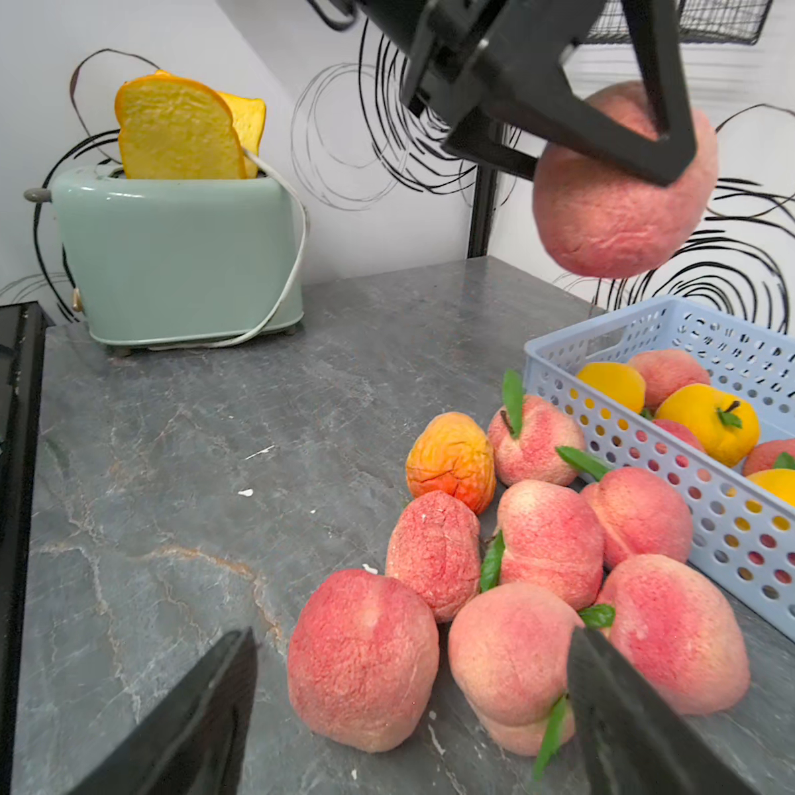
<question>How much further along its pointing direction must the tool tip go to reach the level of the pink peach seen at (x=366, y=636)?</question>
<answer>69 millimetres ahead.</answer>
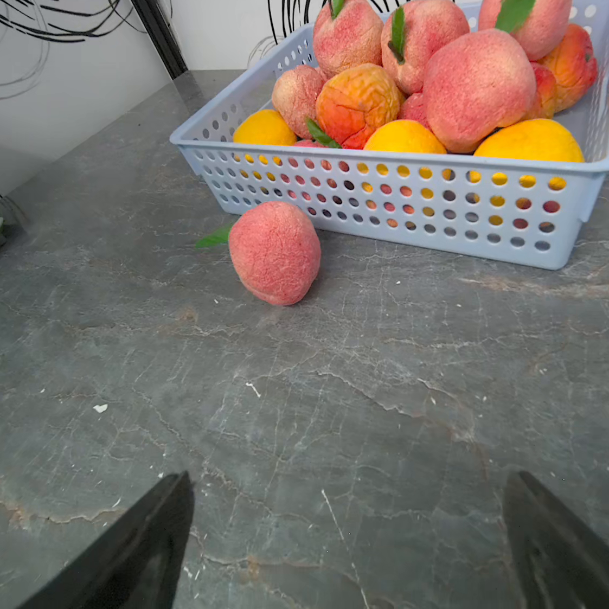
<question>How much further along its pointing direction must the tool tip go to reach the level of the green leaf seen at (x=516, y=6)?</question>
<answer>252 millimetres ahead.</answer>
